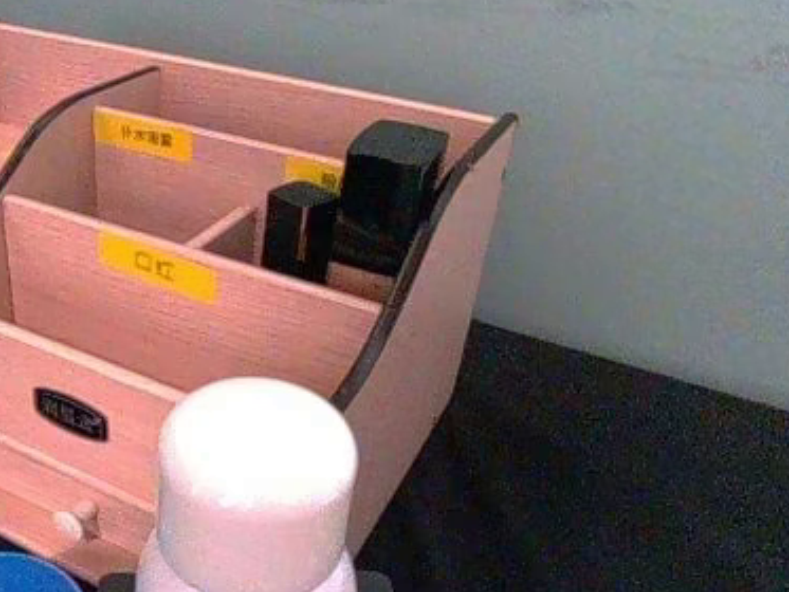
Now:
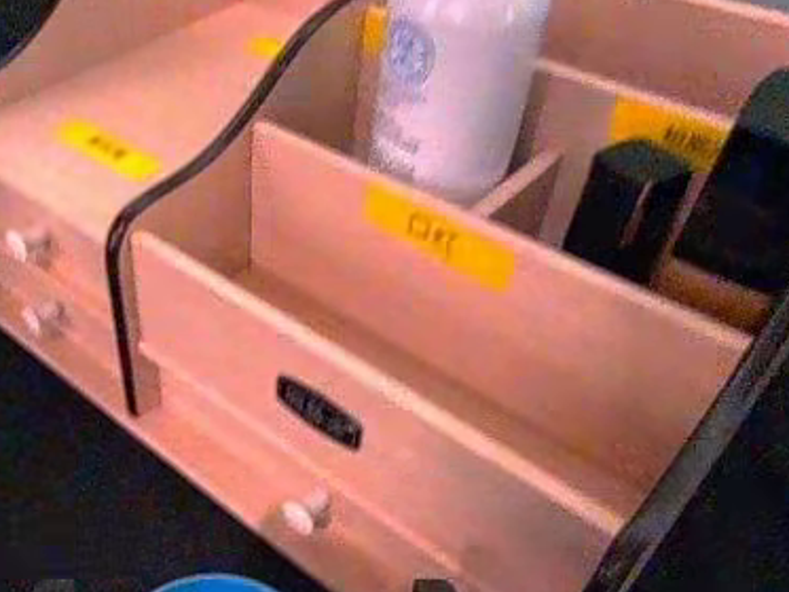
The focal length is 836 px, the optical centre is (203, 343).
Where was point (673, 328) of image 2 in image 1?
[333, 307]
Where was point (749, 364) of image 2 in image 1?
[382, 321]
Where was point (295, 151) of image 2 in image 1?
[39, 214]
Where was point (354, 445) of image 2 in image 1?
[102, 436]
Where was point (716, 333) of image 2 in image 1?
[361, 305]
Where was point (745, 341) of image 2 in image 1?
[380, 307]
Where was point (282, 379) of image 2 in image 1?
[36, 390]
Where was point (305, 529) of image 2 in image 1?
[76, 537]
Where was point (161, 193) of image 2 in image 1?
out of view
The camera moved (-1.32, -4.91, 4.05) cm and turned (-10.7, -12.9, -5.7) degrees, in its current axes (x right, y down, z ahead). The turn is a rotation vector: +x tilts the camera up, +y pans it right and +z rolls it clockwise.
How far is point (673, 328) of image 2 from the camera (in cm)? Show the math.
Same point in image 1: (333, 307)
Lens distortion: small
Corrected for the turn = (333, 307) rotated by (10.7, 12.9, 5.7) degrees = (554, 164)
Parallax in y = 164 − 328 = -164 px
Pixels from centre = 164 − 343 = -179 px
Depth = (focal length × move down − pixels from centre × move ahead) / parallax = (836 × (-4.91) − (-179) × 4.05) / (-164) = (-4104.76 − (-724.95)) / (-164) = -3379.81 / (-164) = 20.6 cm
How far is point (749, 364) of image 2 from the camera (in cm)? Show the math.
Same point in image 1: (382, 321)
Lens distortion: small
Corrected for the turn = (382, 321) rotated by (10.7, 12.9, 5.7) degrees = (609, 184)
Parallax in y = 184 − 364 = -180 px
Pixels from centre = 184 − 343 = -159 px
Depth = (focal length × move down − pixels from centre × move ahead) / parallax = (836 × (-4.91) − (-159) × 4.05) / (-180) = (-4104.76 − (-643.95)) / (-180) = -3460.81 / (-180) = 19.2 cm
